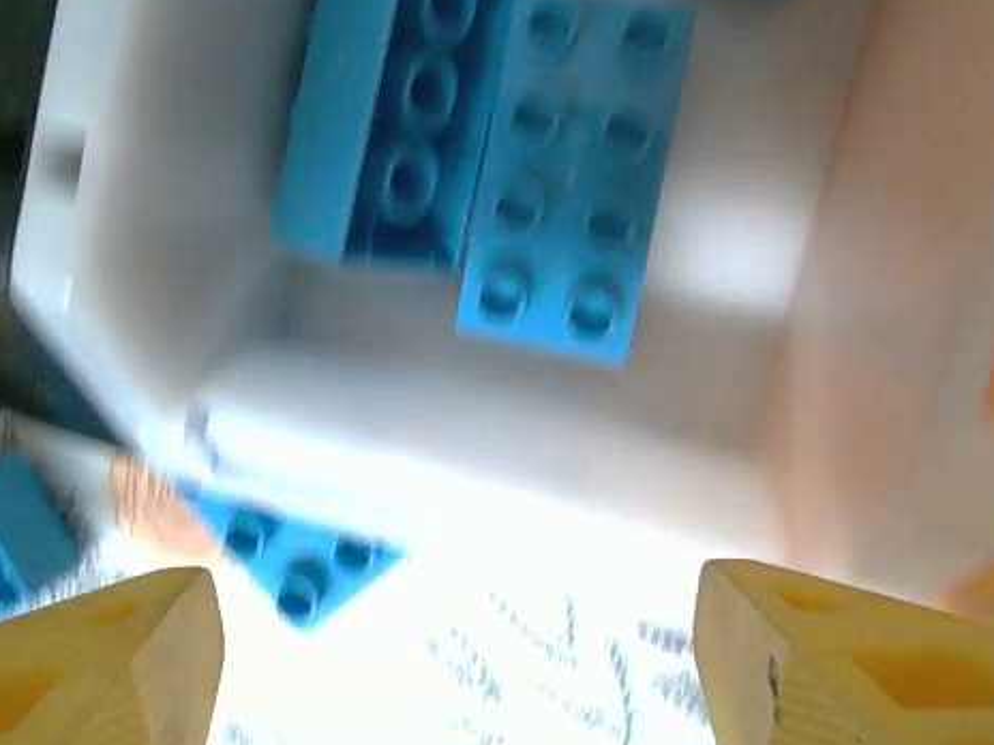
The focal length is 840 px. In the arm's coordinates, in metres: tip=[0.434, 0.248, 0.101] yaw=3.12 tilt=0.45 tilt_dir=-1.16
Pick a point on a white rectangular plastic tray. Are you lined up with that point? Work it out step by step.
White rectangular plastic tray: at (463, 403)
Where the gripper would land: (504, 501)
Error right in the image ≈ -0.011 m
Error up in the image ≈ 0.011 m
Image right, in the arm's axes = (cos(yaw), sin(yaw)) = (cos(3.12), sin(3.12)) = (-1.000, 0.022)
Image up, in the arm's axes = (-sin(yaw), cos(yaw)) = (-0.022, -1.000)
Move = error right · image right + error up · image up = -0.011 · (-1.000, 0.022) + 0.011 · (-0.022, -1.000) = (0.011, -0.011) m
Goal = tip + move = (0.434, 0.248) + (0.011, -0.011) = (0.445, 0.237) m
Length of the move = √(0.011² + (-0.011)²) = 0.016 m
Lined up (within 0.02 m)? 0.016 < 0.02, so yes
